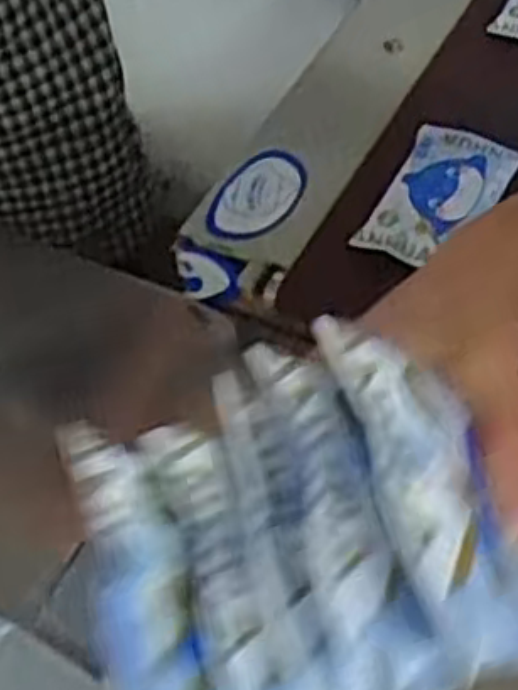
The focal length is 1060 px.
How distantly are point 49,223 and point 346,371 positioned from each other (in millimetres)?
832

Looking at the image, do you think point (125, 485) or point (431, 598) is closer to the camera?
point (431, 598)

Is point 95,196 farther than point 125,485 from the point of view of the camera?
Yes

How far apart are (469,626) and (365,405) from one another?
0.055 m

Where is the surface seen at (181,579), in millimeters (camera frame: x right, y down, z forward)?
(-19, 59, 277)

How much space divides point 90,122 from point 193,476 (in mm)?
757

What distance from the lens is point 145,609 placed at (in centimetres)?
26.7

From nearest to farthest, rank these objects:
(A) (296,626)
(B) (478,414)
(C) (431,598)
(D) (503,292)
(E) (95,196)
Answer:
1. (C) (431,598)
2. (A) (296,626)
3. (B) (478,414)
4. (D) (503,292)
5. (E) (95,196)

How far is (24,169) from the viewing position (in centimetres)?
100.6

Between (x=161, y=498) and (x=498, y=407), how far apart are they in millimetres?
99

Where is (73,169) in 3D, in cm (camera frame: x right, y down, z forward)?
(-17.6, -16.7, 101.0)

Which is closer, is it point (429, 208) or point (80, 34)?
point (429, 208)

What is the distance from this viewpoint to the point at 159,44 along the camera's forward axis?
54.87 inches

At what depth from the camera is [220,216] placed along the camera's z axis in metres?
0.831

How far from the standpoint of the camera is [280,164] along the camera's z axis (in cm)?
84.6

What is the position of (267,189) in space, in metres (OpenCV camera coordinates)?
(0.007, -0.123, 0.838)

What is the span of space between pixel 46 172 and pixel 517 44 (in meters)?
0.453

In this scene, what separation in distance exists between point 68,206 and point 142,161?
8.9 centimetres

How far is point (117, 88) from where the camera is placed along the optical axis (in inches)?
39.15

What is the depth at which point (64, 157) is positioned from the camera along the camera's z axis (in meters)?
0.999

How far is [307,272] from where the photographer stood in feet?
2.532

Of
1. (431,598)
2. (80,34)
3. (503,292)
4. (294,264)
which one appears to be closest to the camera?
(431,598)

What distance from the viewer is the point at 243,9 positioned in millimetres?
1455
